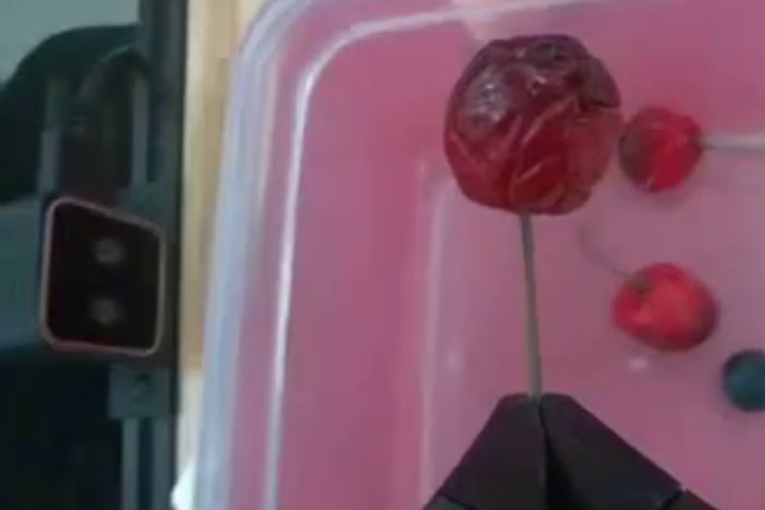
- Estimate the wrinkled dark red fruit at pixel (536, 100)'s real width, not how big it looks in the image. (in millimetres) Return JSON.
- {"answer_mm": 25}
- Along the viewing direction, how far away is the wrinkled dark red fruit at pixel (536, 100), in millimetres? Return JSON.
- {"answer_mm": 104}
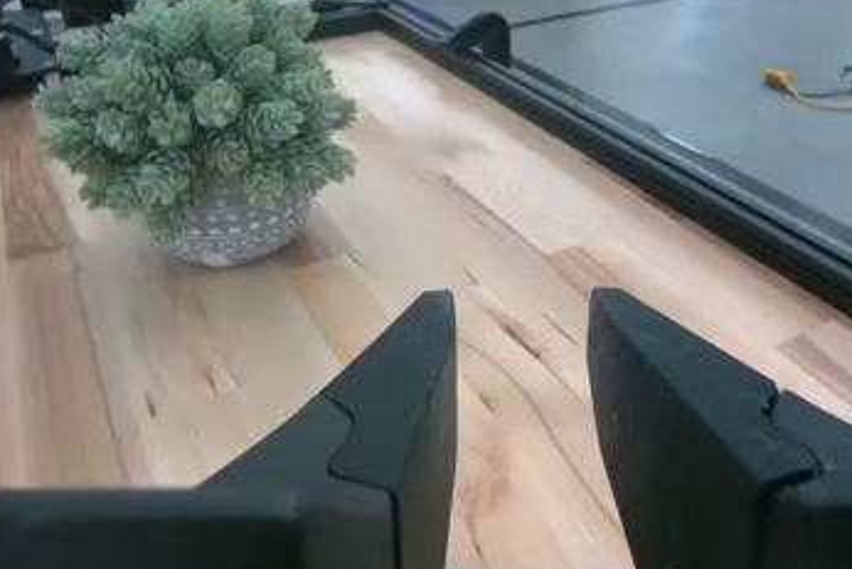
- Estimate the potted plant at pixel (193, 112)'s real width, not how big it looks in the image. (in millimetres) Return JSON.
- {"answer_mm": 126}
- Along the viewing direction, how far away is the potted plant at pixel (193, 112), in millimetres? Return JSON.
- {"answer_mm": 356}
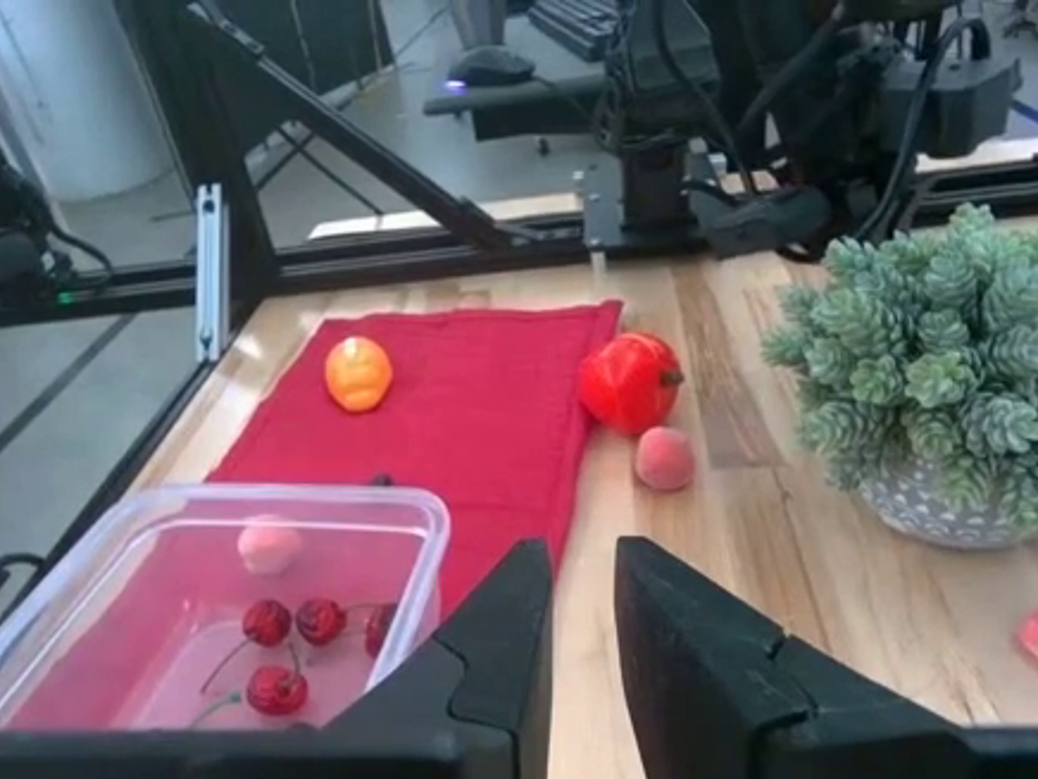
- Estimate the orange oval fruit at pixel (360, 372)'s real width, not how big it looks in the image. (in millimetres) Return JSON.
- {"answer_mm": 49}
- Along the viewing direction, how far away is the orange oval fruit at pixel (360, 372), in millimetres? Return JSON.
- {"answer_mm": 516}
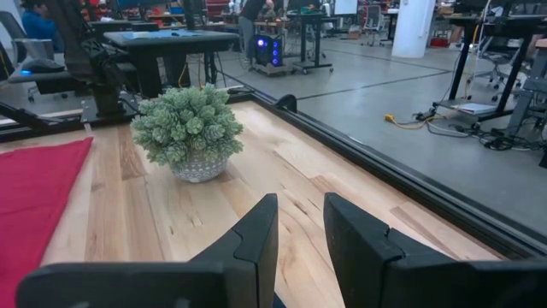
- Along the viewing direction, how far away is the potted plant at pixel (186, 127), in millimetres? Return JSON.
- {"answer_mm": 353}
